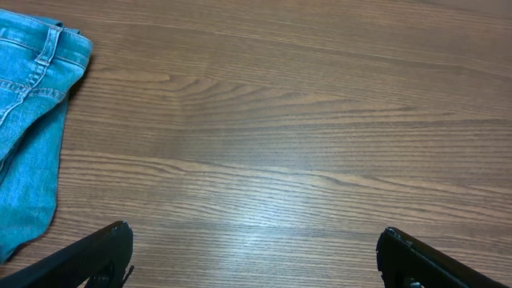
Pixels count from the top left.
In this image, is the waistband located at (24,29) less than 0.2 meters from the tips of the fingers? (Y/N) N
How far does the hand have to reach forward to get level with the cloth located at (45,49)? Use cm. It's 24.1 centimeters.
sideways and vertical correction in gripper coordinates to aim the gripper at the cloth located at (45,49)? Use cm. The sideways and vertical offset from the gripper's axis to the cloth located at (45,49) is 24.2 centimeters left and 4.1 centimeters up.
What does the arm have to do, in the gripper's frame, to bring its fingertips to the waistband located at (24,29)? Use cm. Shift 26.2 centimeters left, 6.1 centimeters up and 24.7 centimeters forward.
